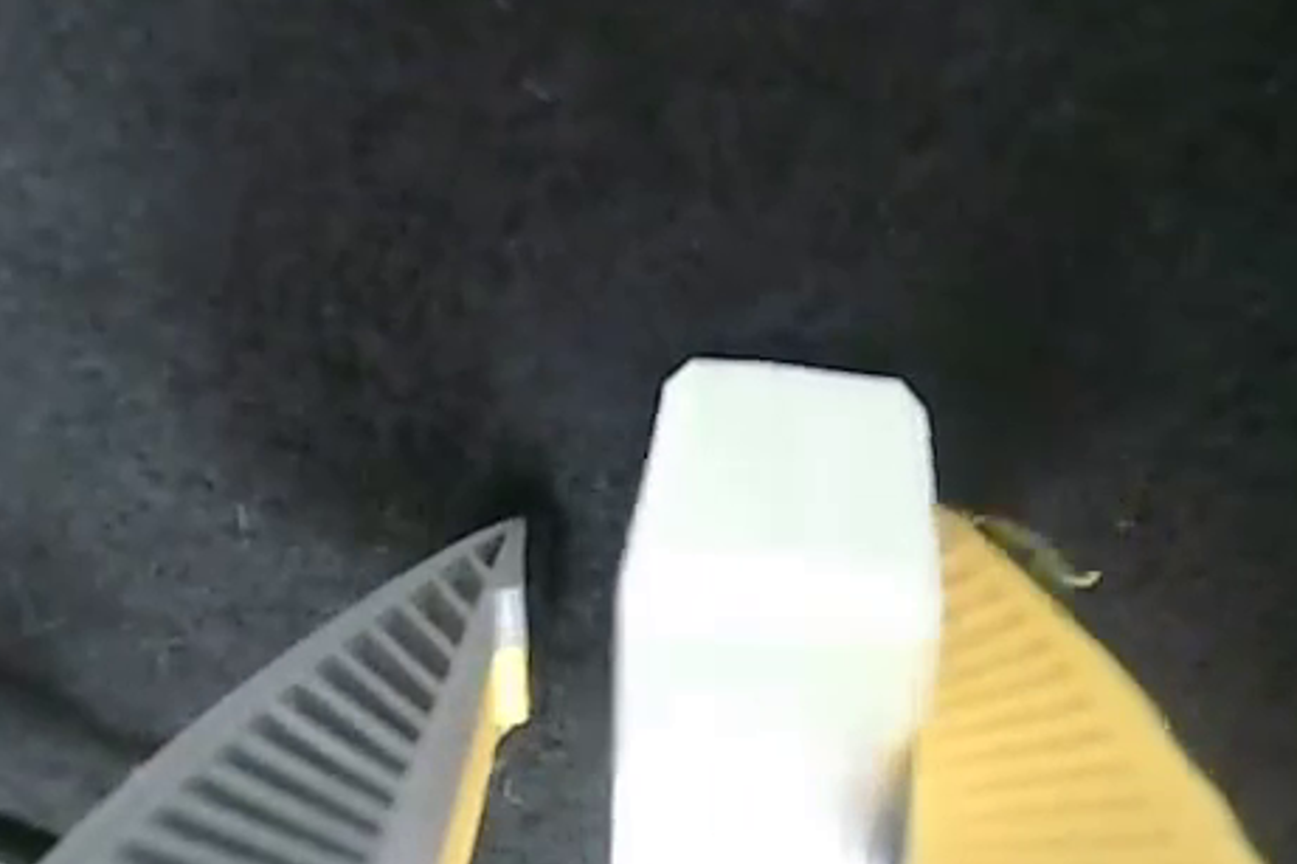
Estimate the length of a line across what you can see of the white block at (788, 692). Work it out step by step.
Physical span ≈ 2.4 cm
Endpoints: (617, 671), (921, 709)
Span in pixels = √((921 − 617)² + (709 − 671)²) = 306 px
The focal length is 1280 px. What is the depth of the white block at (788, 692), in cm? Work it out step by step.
Distance = focal length × physical span ÷ span in pixels = 1280 × 2.4 ÷ 306 = 10.0 cm
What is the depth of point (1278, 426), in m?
0.128
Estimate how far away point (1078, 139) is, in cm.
11.3
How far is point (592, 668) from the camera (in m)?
0.144
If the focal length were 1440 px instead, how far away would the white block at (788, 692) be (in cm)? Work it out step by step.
Distance = focal length × physical span ÷ span in pixels = 1440 × 2.4 ÷ 306 = 11.3 cm
